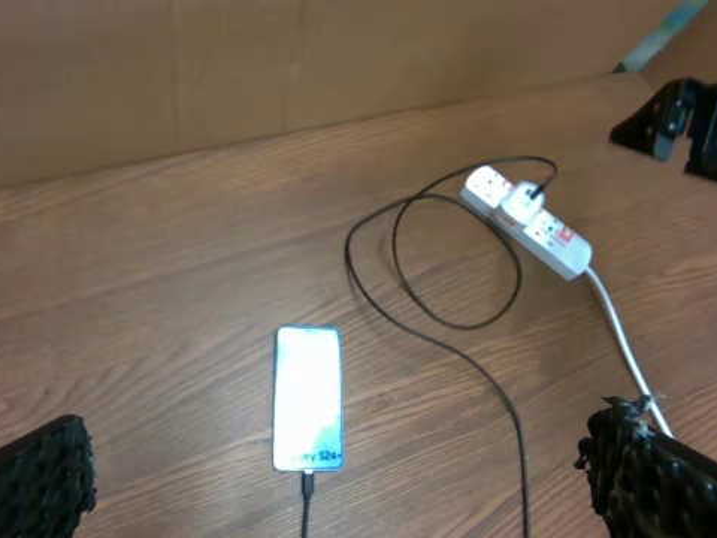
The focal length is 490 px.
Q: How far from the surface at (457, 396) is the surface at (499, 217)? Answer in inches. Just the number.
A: 10.2
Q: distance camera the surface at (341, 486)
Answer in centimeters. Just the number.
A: 52.2
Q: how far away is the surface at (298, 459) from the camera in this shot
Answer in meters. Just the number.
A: 0.514
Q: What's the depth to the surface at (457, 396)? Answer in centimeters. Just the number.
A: 60.0
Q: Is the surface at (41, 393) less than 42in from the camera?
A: Yes
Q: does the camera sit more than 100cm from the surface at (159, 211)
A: No
